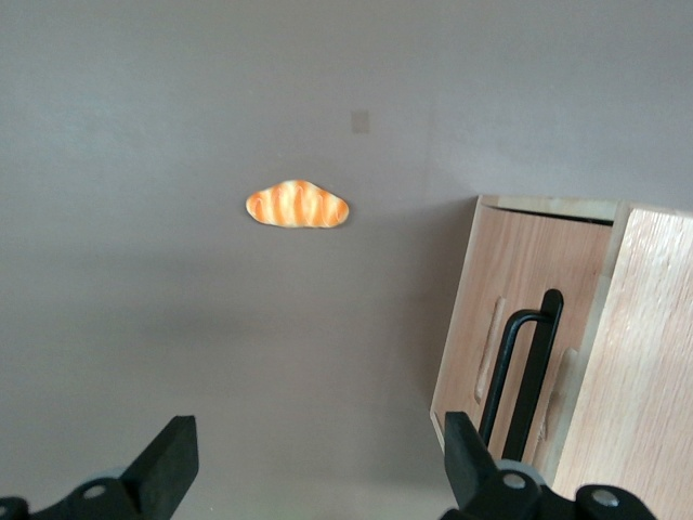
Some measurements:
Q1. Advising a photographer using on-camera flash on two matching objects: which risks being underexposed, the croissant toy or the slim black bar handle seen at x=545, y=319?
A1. the croissant toy

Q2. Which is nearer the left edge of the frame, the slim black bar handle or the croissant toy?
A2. the croissant toy

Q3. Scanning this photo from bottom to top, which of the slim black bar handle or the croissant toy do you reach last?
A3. the croissant toy

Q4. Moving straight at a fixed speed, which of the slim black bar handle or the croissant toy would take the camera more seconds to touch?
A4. the croissant toy

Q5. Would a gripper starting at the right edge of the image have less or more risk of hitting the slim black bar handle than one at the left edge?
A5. more

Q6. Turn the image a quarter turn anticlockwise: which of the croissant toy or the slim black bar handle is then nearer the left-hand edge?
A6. the croissant toy

